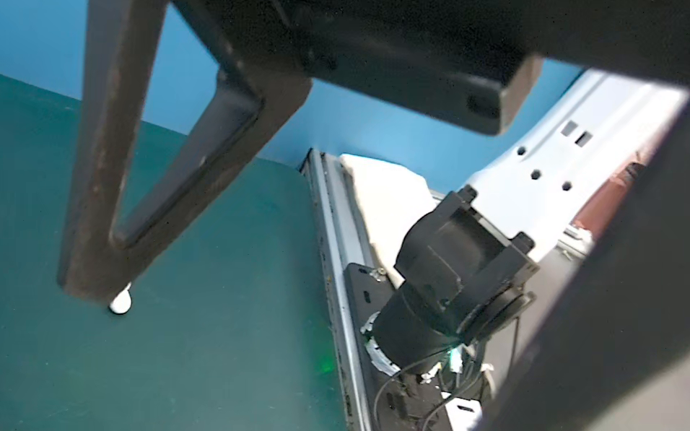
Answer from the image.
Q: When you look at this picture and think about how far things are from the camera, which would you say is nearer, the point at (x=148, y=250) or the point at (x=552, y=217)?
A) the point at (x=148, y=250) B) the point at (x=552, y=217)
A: A)
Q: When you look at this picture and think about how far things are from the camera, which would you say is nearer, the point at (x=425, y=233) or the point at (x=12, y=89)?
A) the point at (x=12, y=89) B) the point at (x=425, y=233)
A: B)
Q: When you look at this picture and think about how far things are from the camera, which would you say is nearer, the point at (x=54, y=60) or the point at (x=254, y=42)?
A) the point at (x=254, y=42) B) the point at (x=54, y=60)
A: A)
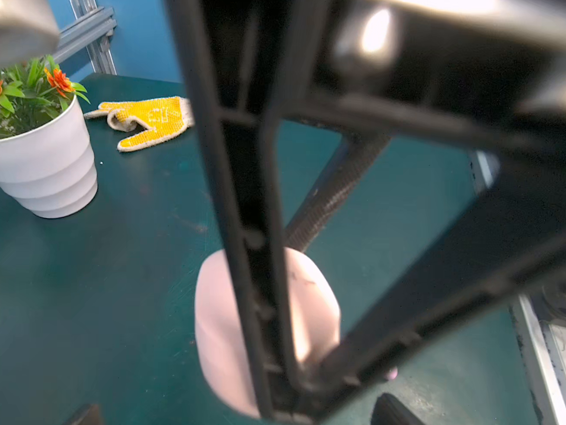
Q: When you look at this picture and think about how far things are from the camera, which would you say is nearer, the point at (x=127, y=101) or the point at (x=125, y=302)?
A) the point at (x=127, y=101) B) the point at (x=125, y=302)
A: B)
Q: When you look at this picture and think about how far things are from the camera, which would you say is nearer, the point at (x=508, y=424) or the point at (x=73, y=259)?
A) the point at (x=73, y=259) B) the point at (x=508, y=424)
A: B)
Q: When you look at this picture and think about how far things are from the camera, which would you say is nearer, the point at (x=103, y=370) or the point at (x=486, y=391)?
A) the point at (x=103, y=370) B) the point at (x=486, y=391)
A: A)
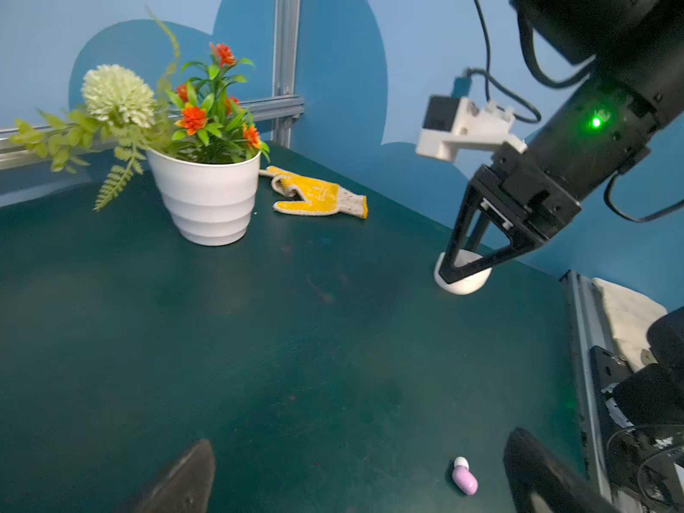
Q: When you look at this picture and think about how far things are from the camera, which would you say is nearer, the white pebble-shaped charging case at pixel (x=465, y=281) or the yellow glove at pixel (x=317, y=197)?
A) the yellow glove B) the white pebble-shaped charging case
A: B)
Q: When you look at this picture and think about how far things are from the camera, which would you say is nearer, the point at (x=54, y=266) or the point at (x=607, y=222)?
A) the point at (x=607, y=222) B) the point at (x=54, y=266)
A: B)
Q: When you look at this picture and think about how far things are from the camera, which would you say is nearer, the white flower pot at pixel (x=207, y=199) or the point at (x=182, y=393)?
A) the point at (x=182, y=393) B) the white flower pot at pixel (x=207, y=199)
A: A)
